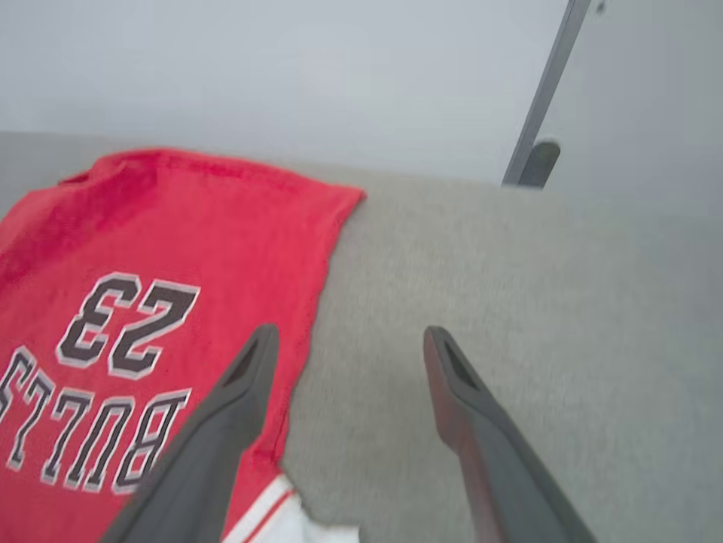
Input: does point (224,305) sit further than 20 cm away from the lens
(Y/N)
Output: Y
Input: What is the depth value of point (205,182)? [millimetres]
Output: 367
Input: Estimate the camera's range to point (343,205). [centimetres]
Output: 34.4
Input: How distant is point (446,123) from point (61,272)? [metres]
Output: 0.488
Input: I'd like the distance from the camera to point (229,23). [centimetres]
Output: 47.3
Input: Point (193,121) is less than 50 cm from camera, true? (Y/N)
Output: N
